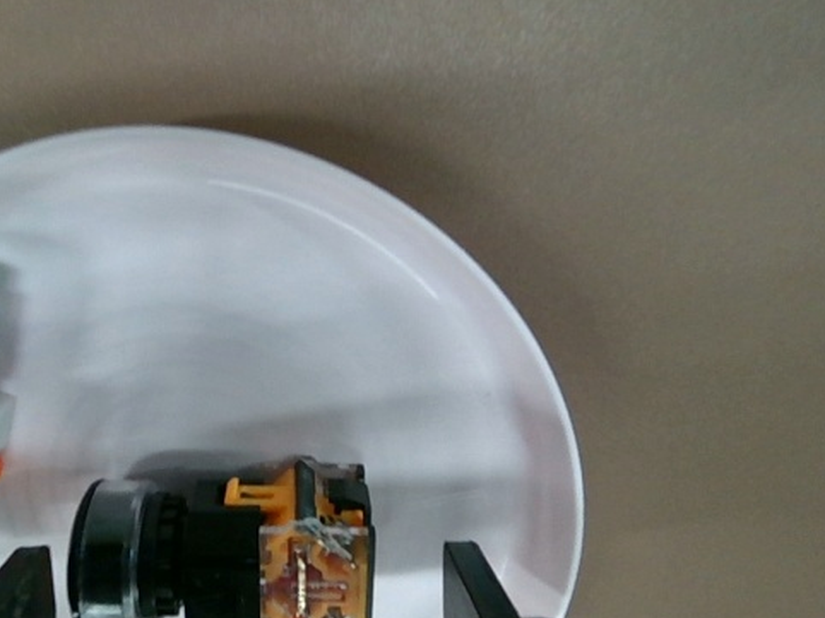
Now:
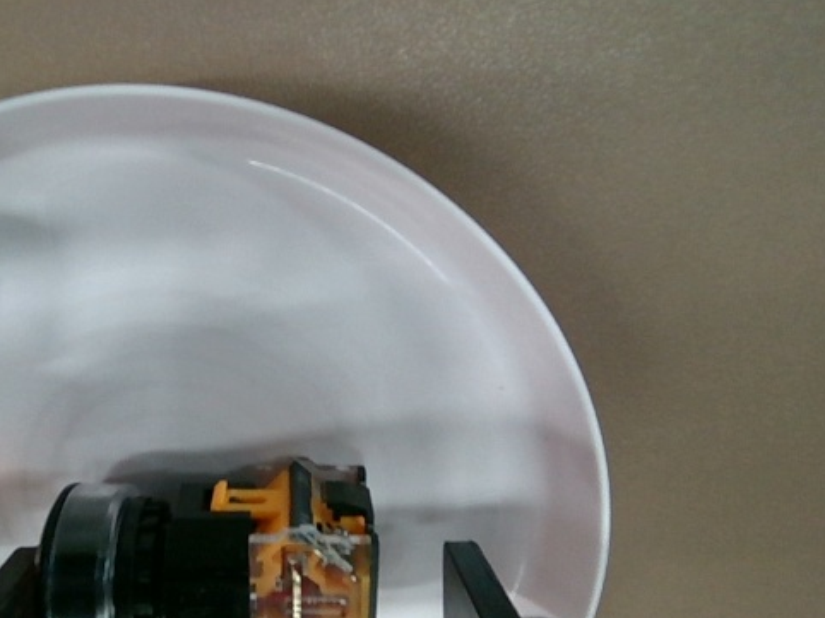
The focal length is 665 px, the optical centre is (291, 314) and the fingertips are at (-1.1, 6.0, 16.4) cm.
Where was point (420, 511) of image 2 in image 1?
[413, 502]
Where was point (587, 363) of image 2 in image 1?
[566, 374]
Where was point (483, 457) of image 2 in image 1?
[470, 454]
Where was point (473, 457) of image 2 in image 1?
[461, 454]
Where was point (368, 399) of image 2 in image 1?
[366, 403]
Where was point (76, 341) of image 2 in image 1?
[100, 350]
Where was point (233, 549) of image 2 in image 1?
[243, 540]
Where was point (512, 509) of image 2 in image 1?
[497, 500]
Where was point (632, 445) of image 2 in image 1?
[606, 447]
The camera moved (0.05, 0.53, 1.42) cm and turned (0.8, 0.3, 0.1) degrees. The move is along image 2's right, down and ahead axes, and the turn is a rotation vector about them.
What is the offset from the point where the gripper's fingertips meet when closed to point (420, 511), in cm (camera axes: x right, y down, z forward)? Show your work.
Same point in image 1: (413, 502)
Lens distortion: small, but the shift is too small to rely on once the turn is undone
Depth by eye ~ 15.2 cm
Right of the camera = (x - centre x) * depth / focal length = (420 - 291) * 15.2 / 665 = 2.9 cm
Down from the camera = (y - centre y) * depth / focal length = (511 - 314) * 15.2 / 665 = 4.5 cm
From the fingertips = (right, down, depth) - fingertips = (2.9, 4.5, 15.2) - (-1.1, 6.0, 16.4) = (4.0, -1.5, -1.2) cm
Between the fingers? maybe
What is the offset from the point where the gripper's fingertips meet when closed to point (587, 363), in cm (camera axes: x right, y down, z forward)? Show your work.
Same point in image 1: (566, 374)
Lens distortion: small
Corrected for the turn = (566, 374) rotated by (-0.8, -0.3, -0.1) degrees = (562, 383)
Disparity in x = 562 - 587 = -25 px
Pixels from centre = 562 - 291 = 271 px
Depth = (focal length * move right - pixels from centre * move ahead) / disparity = (665 * 0.05 - 271 * 1.42) / (-25) = (33.25 - 384.82) / (-25) = -351.57 / (-25) = 14.1 cm
Right of the camera = (x - centre x) * depth / focal length = (587 - 291) * 14.1 / 665 = 6.3 cm
Down from the camera = (y - centre y) * depth / focal length = (363 - 314) * 14.1 / 665 = 1.0 cm
From the fingertips = (right, down, depth) - fingertips = (6.3, 1.0, 14.1) - (-1.1, 6.0, 16.4) = (7.4, -5.0, -2.3) cm
Between the fingers? no
